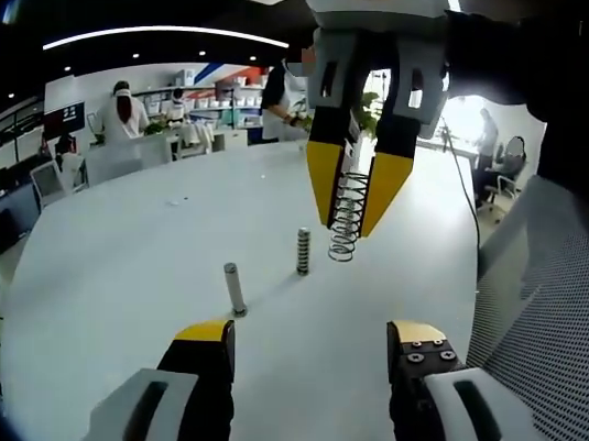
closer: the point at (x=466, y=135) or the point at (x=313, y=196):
The point at (x=313, y=196).
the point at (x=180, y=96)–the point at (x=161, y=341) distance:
3811 mm.
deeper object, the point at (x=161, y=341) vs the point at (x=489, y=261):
The point at (x=489, y=261).
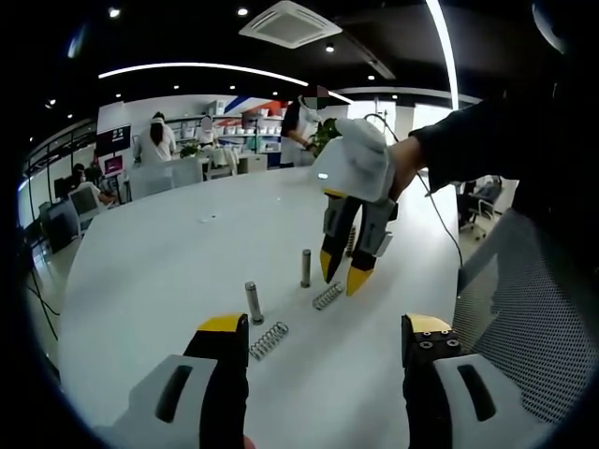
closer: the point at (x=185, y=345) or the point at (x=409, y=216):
The point at (x=185, y=345).
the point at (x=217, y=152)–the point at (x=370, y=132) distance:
2424 mm.
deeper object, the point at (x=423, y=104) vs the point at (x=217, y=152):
The point at (x=423, y=104).
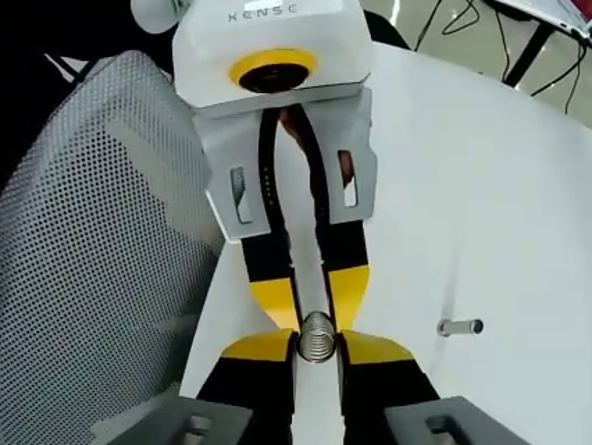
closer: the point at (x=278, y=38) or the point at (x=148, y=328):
The point at (x=278, y=38).
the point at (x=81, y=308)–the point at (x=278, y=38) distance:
214 mm.
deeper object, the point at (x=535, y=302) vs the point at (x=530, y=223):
The point at (x=530, y=223).
